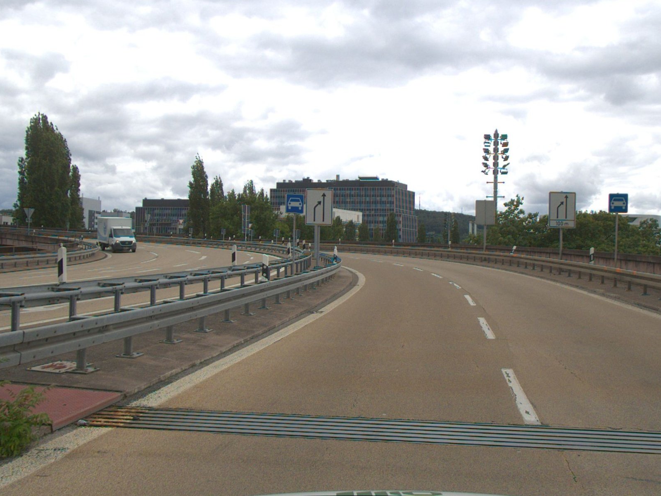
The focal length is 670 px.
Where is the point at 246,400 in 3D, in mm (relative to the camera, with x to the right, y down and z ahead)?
(-875, 1511, 6980)

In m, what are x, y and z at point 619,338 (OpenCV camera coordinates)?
(5.09, 1.53, 11.60)

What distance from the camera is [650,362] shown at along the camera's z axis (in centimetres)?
929

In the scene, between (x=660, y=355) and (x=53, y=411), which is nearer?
(x=53, y=411)

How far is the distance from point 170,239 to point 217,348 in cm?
7043

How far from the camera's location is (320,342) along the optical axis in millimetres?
11140

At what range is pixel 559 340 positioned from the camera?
11.3 meters

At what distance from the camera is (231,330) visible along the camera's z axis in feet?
39.5

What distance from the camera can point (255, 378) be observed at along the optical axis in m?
8.13

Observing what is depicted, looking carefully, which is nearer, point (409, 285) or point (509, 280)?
point (409, 285)

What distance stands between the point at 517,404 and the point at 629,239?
204 ft

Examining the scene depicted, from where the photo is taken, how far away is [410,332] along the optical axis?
12.6m

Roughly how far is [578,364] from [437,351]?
6.93 feet

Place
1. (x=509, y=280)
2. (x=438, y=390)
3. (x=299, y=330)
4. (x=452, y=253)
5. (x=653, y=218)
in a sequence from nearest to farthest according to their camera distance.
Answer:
(x=438, y=390) < (x=299, y=330) < (x=509, y=280) < (x=452, y=253) < (x=653, y=218)

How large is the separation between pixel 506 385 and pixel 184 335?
562 cm

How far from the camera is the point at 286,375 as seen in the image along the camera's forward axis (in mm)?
8269

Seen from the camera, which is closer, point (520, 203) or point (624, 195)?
point (624, 195)

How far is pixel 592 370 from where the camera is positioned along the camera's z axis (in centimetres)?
881

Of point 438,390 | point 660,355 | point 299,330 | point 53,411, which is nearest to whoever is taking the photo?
point 53,411

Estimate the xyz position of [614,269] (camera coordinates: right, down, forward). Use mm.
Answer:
(10639, 753, 24586)

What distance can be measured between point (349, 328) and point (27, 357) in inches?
298

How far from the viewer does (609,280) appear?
80.5 feet

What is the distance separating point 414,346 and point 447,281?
17.2 metres
